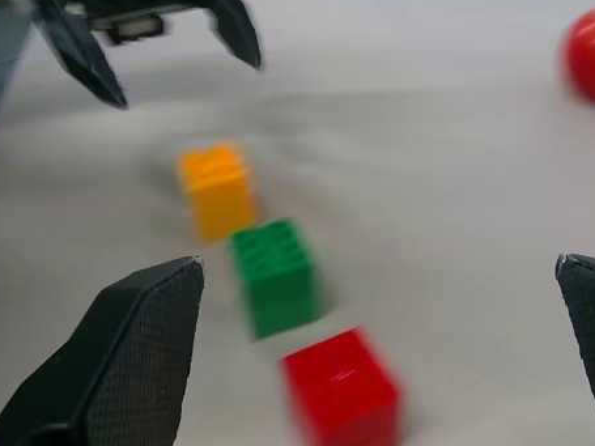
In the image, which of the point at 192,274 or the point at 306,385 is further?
the point at 306,385

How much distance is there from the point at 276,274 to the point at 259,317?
2.3 cm

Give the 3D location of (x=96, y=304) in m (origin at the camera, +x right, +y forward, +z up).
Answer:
(-0.029, 0.076, -0.012)

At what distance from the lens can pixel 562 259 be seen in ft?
0.32

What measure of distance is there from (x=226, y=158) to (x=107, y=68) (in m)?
0.08

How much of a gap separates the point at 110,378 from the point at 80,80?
0.796 ft

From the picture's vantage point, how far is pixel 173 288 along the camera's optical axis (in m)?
0.09

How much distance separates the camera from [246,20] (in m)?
0.31

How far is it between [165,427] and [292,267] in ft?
0.45

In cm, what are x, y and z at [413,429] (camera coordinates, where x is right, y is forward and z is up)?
(4.4, 19.5, -7.8)

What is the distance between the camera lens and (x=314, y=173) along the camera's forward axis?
1.091ft

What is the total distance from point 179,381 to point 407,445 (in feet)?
0.43

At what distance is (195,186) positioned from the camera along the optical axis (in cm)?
26.0

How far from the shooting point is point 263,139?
36.7 cm

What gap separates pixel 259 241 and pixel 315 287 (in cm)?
3.1

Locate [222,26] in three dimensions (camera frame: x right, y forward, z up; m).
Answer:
(-0.046, 0.321, 0.121)

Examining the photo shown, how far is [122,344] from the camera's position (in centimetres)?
6.8

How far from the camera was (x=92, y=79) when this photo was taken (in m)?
0.27

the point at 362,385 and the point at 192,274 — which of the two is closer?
the point at 192,274

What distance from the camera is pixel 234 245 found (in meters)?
0.23
